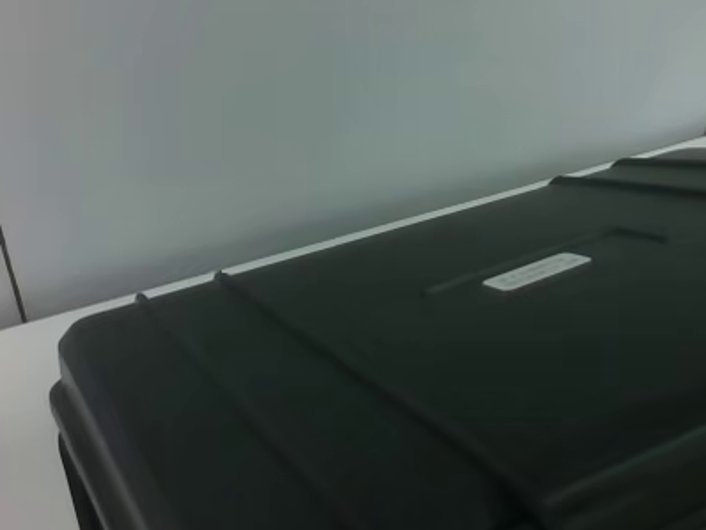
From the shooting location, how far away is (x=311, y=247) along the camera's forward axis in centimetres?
53.9

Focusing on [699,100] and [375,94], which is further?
[699,100]

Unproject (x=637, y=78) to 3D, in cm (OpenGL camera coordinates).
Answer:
(14.2, 9.3, -54.7)

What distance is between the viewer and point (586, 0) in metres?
0.486

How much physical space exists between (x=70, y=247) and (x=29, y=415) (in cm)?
7.4

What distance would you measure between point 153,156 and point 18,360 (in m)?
0.115

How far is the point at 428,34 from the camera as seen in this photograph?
0.459 metres

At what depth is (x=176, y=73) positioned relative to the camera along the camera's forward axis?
41.7cm

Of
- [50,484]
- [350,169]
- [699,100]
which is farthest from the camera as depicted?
[699,100]

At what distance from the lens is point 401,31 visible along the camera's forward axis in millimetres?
450

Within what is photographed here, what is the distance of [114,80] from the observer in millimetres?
407

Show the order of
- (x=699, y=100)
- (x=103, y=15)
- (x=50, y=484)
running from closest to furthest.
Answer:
(x=103, y=15)
(x=50, y=484)
(x=699, y=100)

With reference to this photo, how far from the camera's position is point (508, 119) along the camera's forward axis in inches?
20.78

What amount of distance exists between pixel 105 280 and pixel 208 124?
9.9 cm

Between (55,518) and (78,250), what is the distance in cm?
11.5

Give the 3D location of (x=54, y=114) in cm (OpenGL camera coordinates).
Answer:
(-11.3, 5.7, -40.8)

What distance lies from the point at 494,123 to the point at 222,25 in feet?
0.546

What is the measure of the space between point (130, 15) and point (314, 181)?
13.9 centimetres

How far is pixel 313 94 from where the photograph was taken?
0.457 metres

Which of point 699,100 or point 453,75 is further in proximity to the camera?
point 699,100

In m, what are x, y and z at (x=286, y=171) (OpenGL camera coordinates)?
(-0.030, 0.042, -0.488)

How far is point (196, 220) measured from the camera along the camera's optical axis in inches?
19.25

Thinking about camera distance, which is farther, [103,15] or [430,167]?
[430,167]
